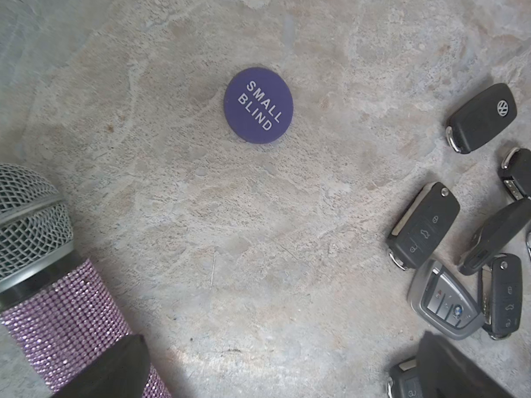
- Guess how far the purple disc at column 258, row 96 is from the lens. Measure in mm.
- Around 193 mm.
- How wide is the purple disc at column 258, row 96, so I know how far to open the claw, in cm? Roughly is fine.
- I'd say 5 cm.
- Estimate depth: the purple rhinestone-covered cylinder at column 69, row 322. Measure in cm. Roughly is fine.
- The depth is 13 cm.
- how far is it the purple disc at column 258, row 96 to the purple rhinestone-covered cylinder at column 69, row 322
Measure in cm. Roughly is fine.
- 15 cm
